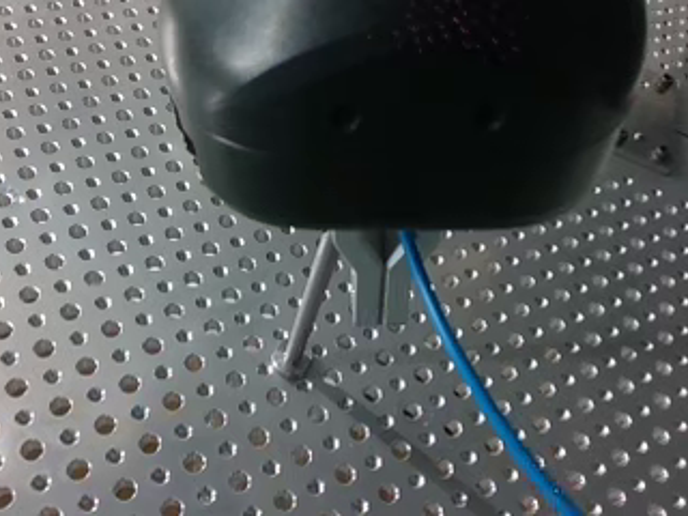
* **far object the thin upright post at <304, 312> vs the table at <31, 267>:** The table
